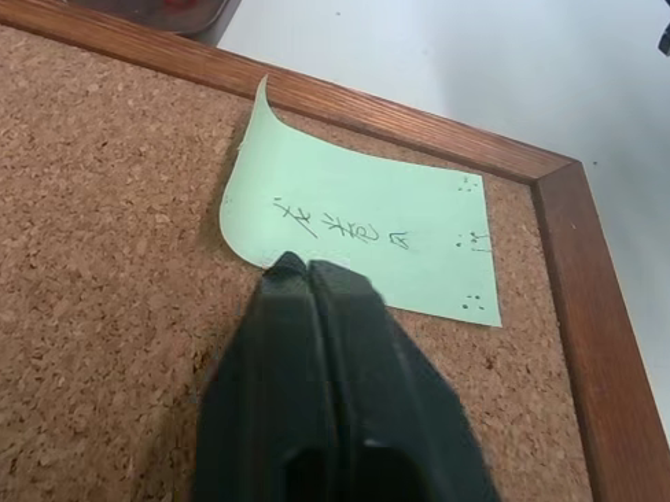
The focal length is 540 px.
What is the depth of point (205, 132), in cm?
14.3
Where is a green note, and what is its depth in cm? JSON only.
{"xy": [372, 225], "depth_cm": 13.4}
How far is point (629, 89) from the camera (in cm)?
25.7
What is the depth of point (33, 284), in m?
0.10
